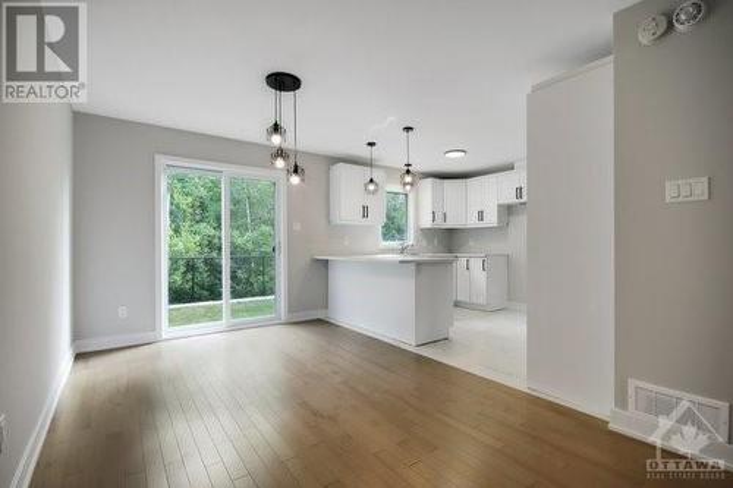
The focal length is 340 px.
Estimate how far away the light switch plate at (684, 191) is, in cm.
183.0
